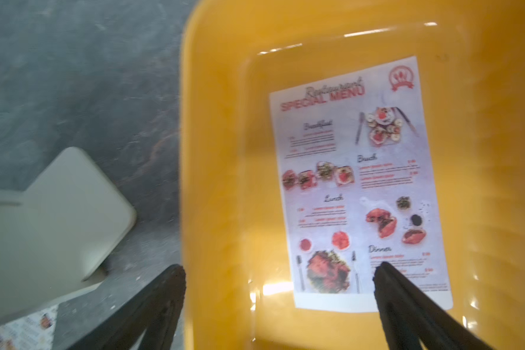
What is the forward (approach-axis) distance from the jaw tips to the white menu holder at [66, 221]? Approx. 14.9 cm.
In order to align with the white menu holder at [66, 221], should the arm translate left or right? Left.
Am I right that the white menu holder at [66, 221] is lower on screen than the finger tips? No.
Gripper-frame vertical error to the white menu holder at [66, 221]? Down: 9.7 cm.
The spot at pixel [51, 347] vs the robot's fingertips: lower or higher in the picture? Lower.
